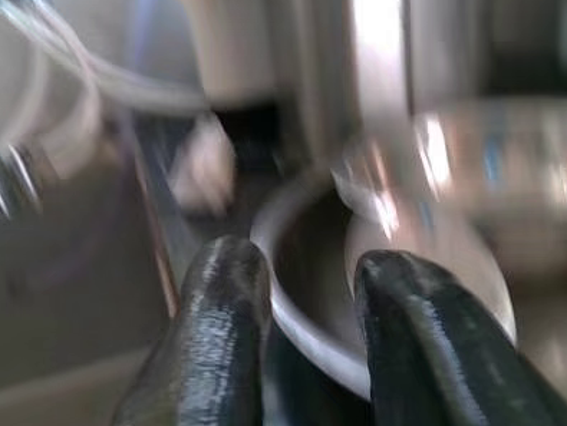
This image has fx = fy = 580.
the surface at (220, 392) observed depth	58 millimetres.
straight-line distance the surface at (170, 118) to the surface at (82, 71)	86 millimetres.
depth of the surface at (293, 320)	169 millimetres.
